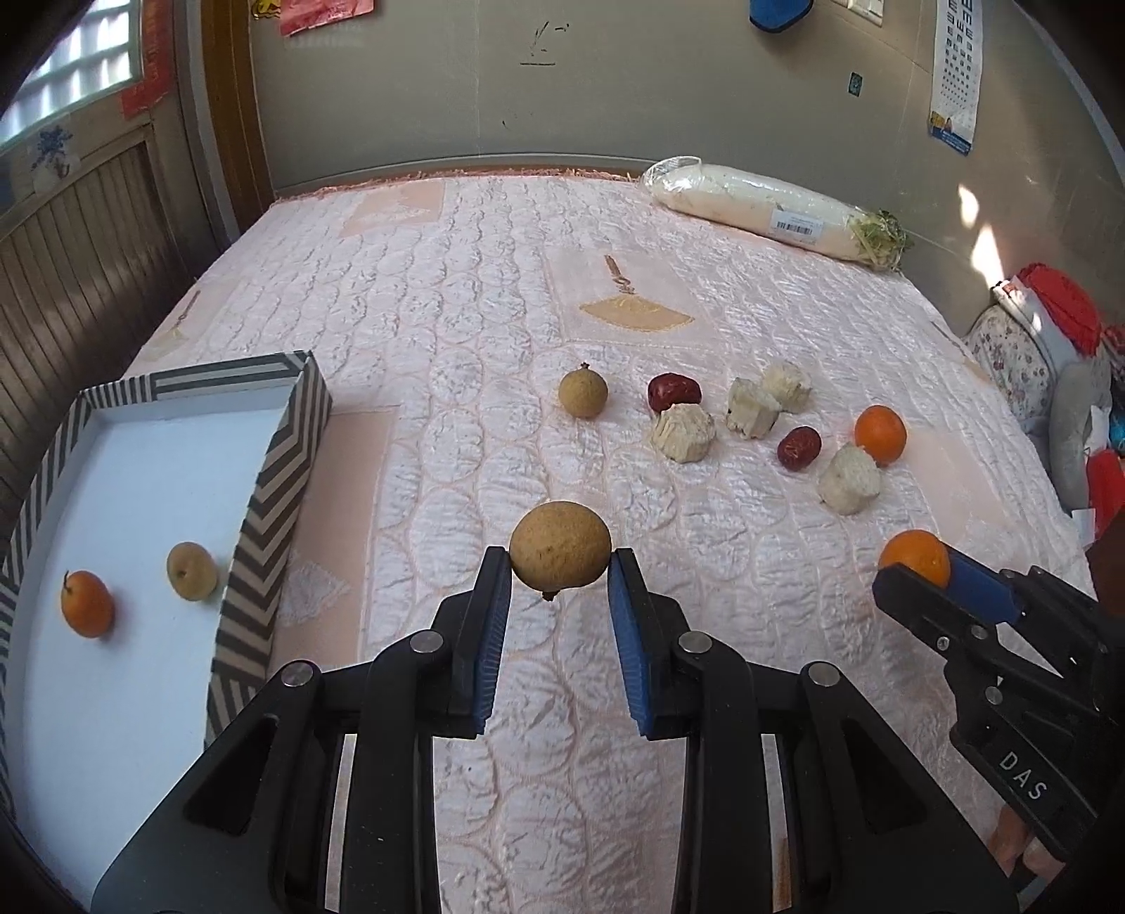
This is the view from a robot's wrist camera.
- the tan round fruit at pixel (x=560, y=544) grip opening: 3 centimetres.
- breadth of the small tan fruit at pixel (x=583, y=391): 2 centimetres.
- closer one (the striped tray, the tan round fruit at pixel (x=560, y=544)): The tan round fruit.
